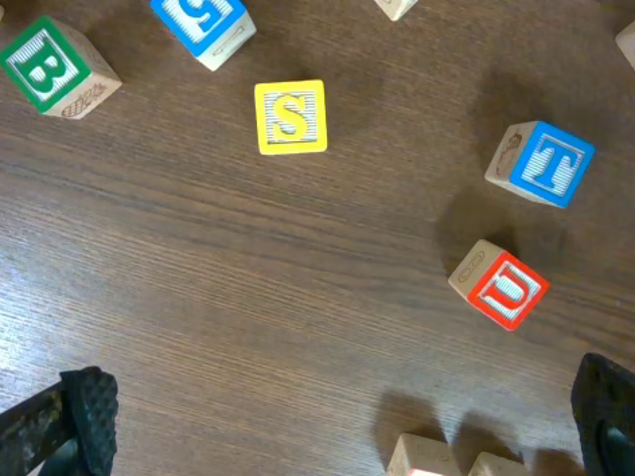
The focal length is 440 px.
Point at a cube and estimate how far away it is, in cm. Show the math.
Pixel: (541, 159)
Endpoints: (500, 143), (579, 181)
Span in pixels = √((579 - 500)² + (181 - 143)²) = 88 px
Physical span ≈ 4.0 cm
Distance = focal length · physical span / span in pixels = 440 · 4.0 / 88 = 20.0 cm
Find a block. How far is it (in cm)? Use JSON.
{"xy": [54, 65], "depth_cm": 18.5}
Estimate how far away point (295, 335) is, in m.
0.241
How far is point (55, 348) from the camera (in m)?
0.240
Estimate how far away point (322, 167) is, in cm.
22.5
